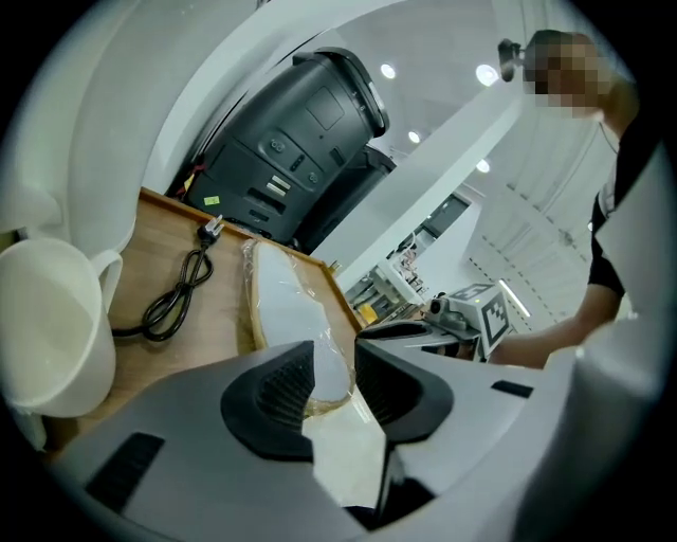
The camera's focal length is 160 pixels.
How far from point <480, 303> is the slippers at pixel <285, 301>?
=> Around 9.3 inches
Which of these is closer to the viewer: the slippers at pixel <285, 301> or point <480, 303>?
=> Point <480, 303>
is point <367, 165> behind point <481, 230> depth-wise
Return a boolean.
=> False
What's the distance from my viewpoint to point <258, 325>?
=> Around 6.0 inches
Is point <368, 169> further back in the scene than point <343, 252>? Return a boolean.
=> True
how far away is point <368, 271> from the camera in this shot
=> Around 36.0 inches
